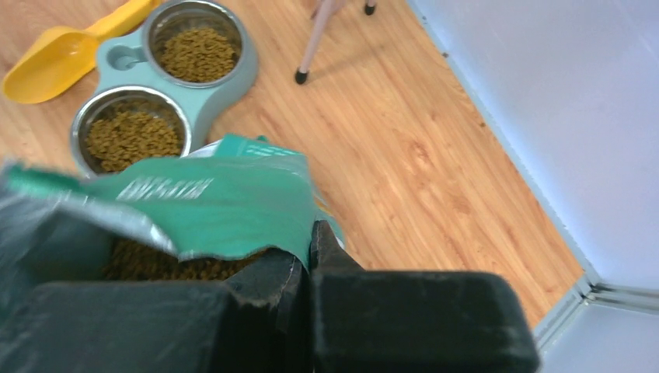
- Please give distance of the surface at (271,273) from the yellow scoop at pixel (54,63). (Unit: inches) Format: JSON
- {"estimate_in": 19.5}
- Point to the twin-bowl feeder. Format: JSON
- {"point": [237, 78]}
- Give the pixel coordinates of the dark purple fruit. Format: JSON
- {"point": null}
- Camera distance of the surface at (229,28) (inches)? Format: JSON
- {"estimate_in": 18.7}
